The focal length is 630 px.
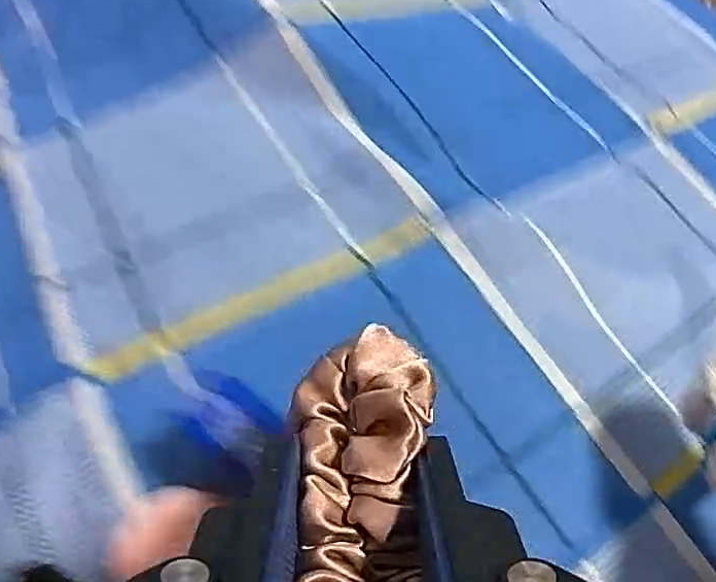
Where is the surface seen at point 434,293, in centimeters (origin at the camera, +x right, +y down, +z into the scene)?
(3.4, 0.1, 27.8)

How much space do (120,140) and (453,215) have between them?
178 mm

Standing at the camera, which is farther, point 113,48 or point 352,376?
point 113,48

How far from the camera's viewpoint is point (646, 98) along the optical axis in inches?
15.00

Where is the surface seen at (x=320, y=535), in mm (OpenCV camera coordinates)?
(-7, 43, 105)

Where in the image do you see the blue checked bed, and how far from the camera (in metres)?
(256, 84), 0.339 metres

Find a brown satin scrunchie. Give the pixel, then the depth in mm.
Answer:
[359,517], 108 mm

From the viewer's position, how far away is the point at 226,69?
341 mm

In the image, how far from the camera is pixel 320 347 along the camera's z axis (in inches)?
10.19

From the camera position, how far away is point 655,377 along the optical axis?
0.864ft

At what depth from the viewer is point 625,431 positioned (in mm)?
248

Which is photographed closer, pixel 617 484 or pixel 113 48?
pixel 617 484

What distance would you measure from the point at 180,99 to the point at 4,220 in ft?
0.391

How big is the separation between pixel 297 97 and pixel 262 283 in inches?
4.77

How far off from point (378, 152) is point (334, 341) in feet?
0.364

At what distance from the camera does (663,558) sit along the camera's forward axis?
21.6cm

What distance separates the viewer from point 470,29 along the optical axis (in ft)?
1.278

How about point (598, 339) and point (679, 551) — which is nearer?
point (679, 551)

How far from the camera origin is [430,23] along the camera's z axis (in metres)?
0.381
